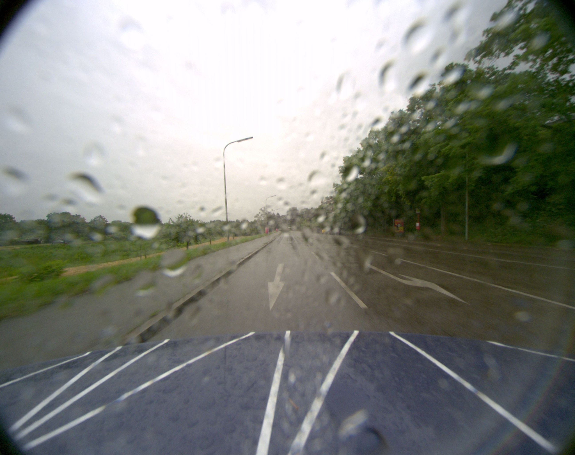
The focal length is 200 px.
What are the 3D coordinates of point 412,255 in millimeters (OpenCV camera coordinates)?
(6404, 1322, 10415)

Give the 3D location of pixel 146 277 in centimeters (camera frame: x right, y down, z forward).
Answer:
(-441, 147, 629)

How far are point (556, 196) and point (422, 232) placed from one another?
1020cm

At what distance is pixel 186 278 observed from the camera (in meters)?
6.30

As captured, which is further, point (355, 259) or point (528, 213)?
point (528, 213)

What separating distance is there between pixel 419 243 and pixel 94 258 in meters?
42.8

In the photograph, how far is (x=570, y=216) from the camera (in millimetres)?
12933

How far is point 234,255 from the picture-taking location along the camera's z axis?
11.5 m

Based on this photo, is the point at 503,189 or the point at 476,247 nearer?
the point at 476,247

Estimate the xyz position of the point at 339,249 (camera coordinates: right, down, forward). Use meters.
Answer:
(3.49, 1.37, 13.91)

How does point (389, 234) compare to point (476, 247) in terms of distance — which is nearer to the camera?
point (476, 247)

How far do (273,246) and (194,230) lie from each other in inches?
833

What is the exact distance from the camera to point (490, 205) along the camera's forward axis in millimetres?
17258

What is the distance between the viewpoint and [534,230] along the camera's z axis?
13729mm

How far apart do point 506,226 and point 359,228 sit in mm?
31009

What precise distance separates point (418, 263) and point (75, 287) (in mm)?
11005

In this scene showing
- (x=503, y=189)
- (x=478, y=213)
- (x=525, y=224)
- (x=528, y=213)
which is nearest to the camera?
(x=525, y=224)

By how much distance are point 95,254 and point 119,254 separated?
12.8ft

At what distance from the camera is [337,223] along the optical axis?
49.7m

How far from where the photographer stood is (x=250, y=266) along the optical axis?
9.03 metres

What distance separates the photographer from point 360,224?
41088 millimetres

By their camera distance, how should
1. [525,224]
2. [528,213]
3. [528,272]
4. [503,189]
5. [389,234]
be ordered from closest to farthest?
1. [528,272]
2. [525,224]
3. [528,213]
4. [503,189]
5. [389,234]

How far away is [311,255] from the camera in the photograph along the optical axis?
462 inches
